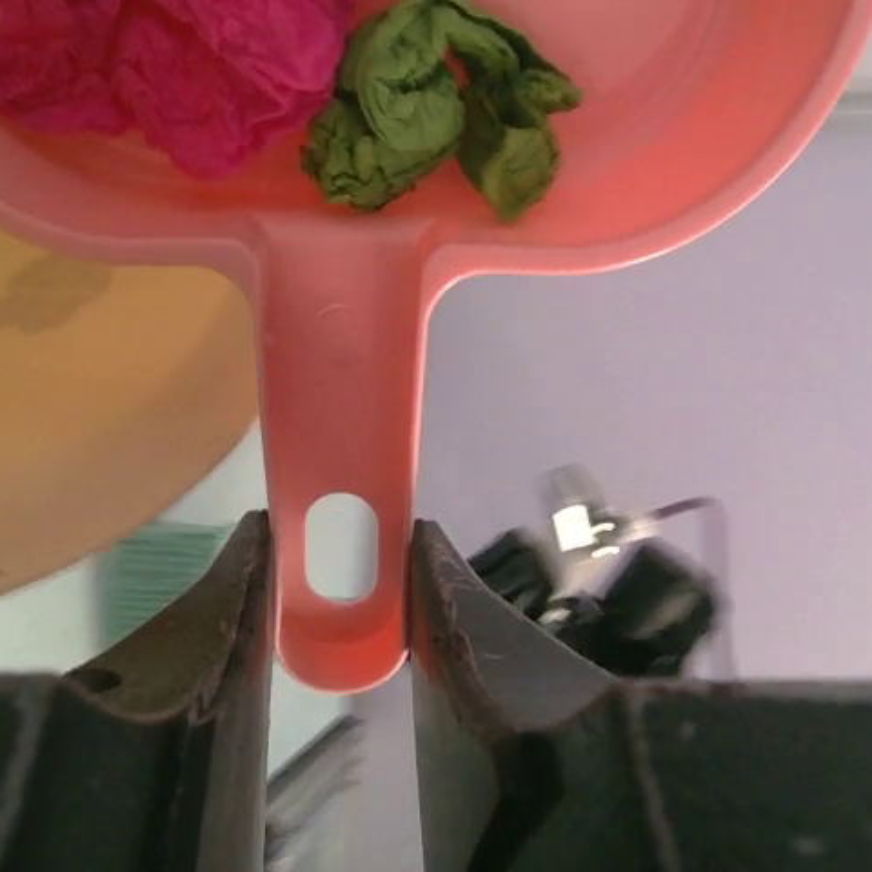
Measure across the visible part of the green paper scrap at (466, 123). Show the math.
Actual size ~ 3.6 cm
Edges: (338, 82), (558, 153)
Size in the image = sqrt((558 - 338)**2 + (153 - 82)**2) = 231 px
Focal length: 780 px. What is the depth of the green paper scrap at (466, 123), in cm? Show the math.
Depth = focal length * actual size / size in the image = 780 * 3.6 / 231 = 12.2 cm
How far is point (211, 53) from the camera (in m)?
0.12
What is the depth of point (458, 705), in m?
0.07
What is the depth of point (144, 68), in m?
0.12
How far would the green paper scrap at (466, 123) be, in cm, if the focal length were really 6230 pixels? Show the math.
Depth = focal length * actual size / size in the image = 6230 * 3.6 / 231 = 97.1 cm
